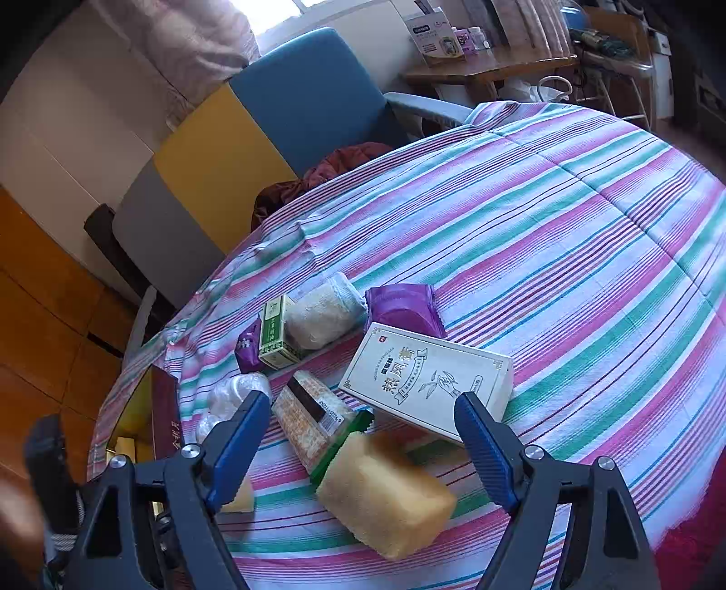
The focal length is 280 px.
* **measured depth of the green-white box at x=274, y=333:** 27 cm
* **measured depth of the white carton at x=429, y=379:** 15 cm
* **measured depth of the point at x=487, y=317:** 20 cm
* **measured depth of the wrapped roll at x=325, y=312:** 24 cm
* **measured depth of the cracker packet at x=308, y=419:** 19 cm
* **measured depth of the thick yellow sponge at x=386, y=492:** 12 cm
